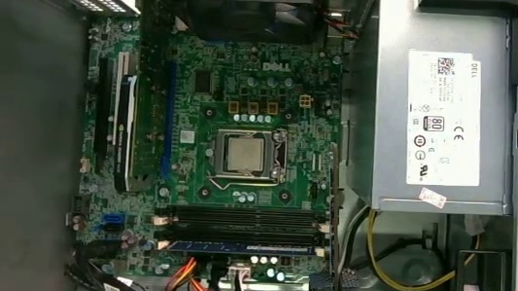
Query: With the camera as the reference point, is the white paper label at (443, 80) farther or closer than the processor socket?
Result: closer
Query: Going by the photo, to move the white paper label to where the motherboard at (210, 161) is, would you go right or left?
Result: left
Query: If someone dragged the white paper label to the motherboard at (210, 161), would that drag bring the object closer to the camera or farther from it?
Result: farther
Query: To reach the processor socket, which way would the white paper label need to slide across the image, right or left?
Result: left
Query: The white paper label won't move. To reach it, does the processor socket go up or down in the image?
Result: up
